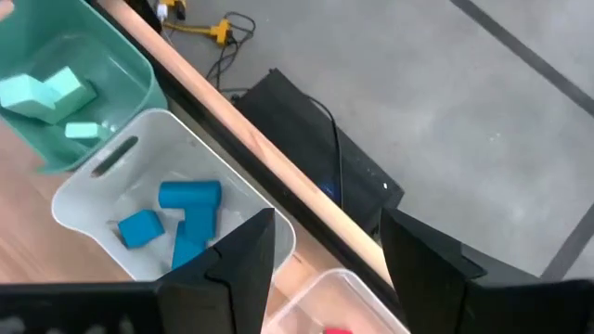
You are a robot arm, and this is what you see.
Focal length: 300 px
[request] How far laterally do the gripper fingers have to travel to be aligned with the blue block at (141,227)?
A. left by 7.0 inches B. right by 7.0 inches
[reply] A
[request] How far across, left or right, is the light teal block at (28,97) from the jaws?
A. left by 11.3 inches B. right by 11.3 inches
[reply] A
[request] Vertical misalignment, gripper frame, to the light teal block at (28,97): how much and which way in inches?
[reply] up by 0.6 inches
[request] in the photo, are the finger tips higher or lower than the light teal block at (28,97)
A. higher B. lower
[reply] B
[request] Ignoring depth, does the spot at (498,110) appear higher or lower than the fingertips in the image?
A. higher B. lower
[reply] A
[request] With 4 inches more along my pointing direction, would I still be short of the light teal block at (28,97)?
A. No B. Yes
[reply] B
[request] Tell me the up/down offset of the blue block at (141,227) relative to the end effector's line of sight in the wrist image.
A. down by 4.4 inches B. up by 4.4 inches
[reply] A
